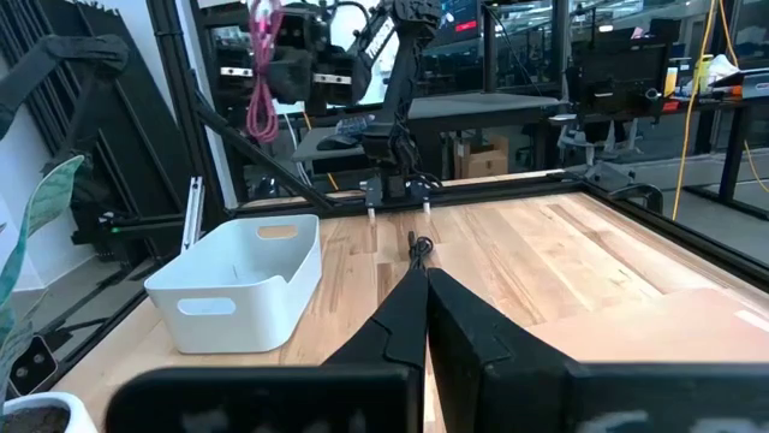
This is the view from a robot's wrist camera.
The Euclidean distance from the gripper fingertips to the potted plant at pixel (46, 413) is thirty-two centimetres.
